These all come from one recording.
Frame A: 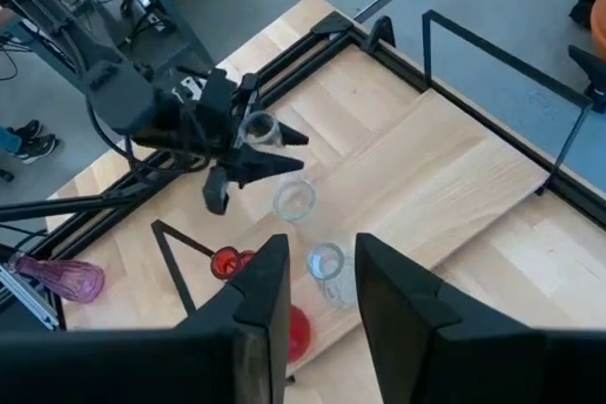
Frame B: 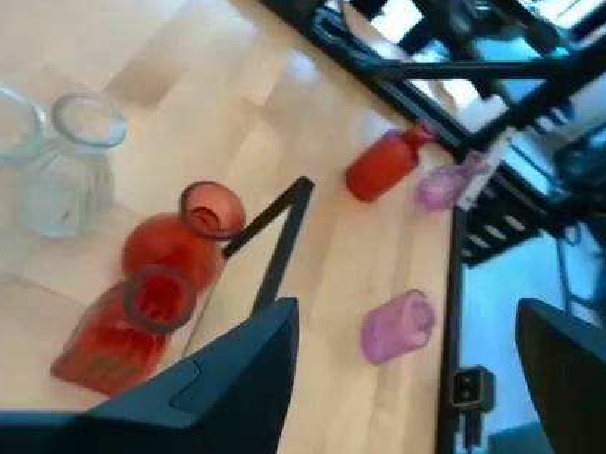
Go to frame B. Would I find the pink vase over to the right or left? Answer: right
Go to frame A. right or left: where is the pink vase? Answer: left
